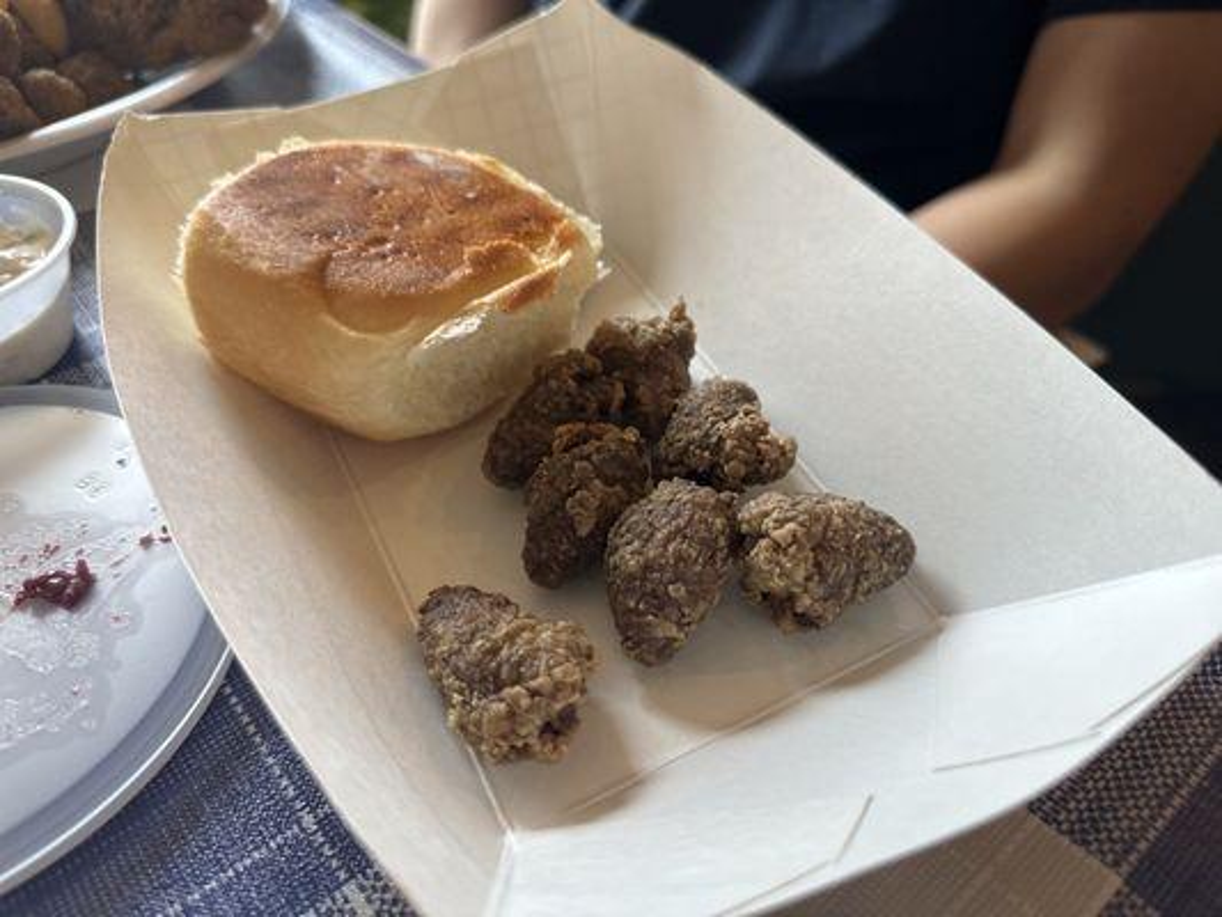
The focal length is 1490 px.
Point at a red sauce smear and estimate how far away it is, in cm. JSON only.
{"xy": [58, 588], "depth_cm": 26.8}
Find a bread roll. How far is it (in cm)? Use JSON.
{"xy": [384, 280], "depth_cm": 30.2}
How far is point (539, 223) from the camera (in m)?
0.326
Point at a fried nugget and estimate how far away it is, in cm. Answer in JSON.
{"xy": [668, 567], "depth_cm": 27.1}
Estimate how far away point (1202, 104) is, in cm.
38.0
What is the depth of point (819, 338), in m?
0.334
